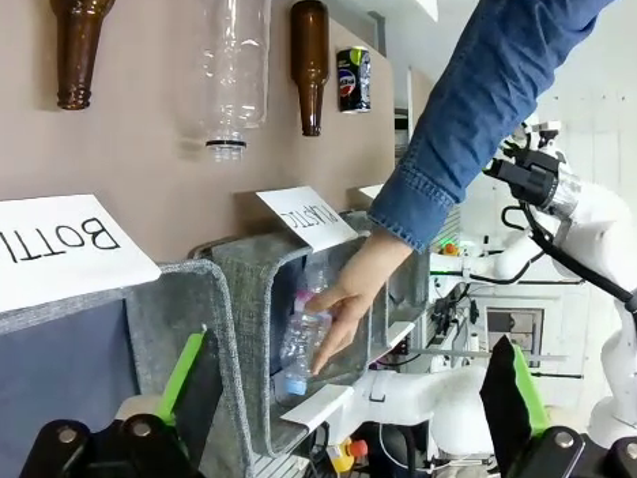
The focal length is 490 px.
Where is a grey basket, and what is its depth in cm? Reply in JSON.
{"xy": [169, 309], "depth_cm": 42.6}
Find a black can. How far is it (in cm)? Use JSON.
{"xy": [353, 61], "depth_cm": 80.1}
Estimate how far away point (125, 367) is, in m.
0.41
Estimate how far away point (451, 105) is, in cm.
52.0
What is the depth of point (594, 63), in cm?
315.8
